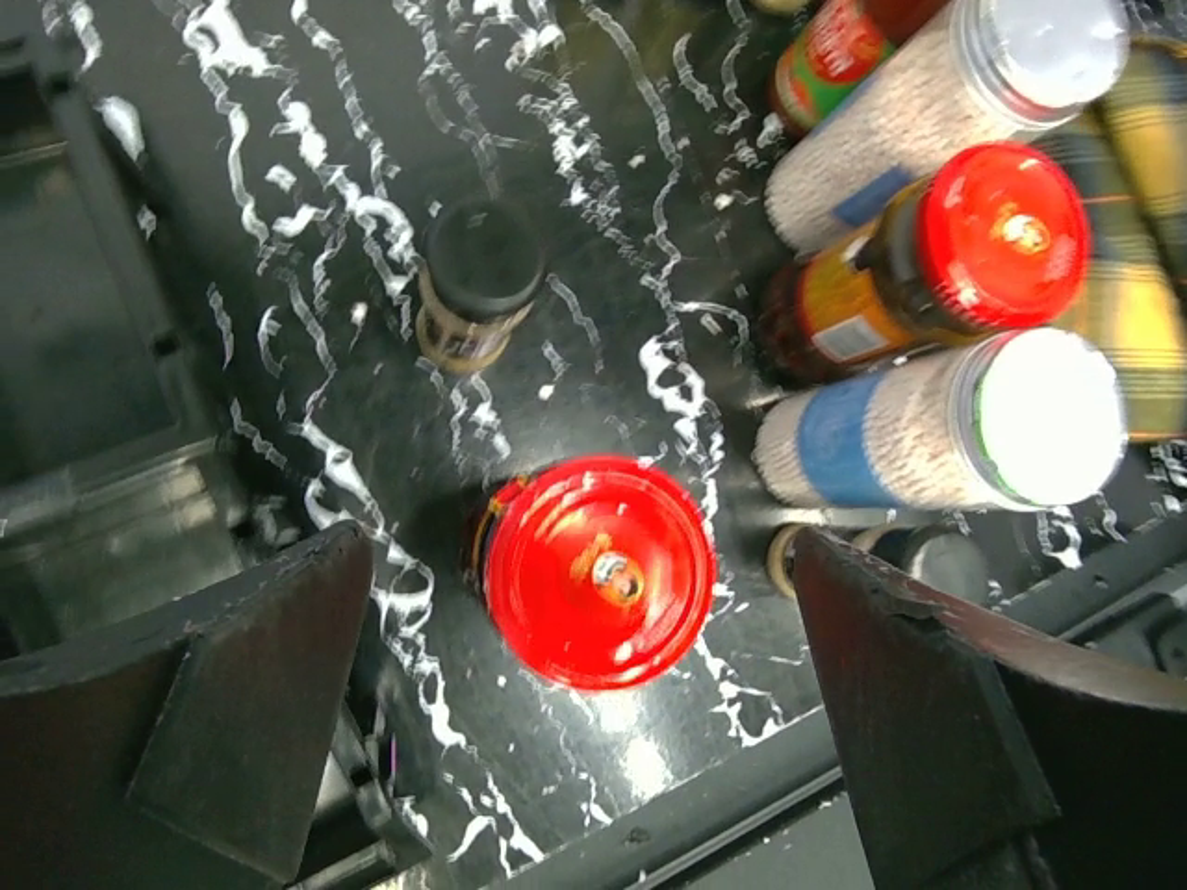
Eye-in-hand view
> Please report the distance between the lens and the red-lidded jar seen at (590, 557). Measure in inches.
7.8 in
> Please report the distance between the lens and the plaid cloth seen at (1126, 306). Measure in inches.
15.3 in
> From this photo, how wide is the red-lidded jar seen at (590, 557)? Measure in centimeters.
6.5 cm
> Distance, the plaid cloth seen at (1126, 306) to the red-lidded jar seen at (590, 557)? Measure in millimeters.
364 mm
